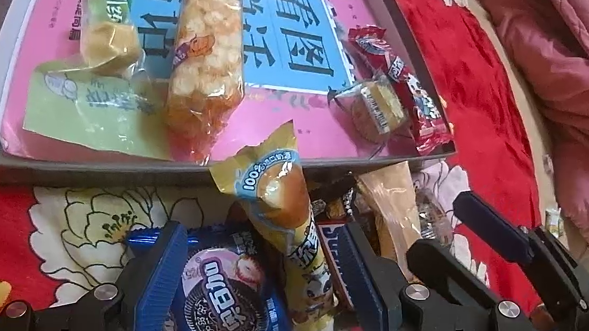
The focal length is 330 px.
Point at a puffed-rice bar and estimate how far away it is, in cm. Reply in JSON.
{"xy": [206, 58], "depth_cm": 13.4}
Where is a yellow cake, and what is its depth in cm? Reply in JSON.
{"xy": [112, 42], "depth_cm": 13.5}
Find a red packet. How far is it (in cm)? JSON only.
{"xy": [404, 84], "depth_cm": 21.7}
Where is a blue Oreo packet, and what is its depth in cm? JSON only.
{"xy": [220, 305], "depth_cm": 12.9}
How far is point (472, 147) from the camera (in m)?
0.271
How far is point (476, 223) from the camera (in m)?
0.152
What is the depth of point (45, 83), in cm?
10.7
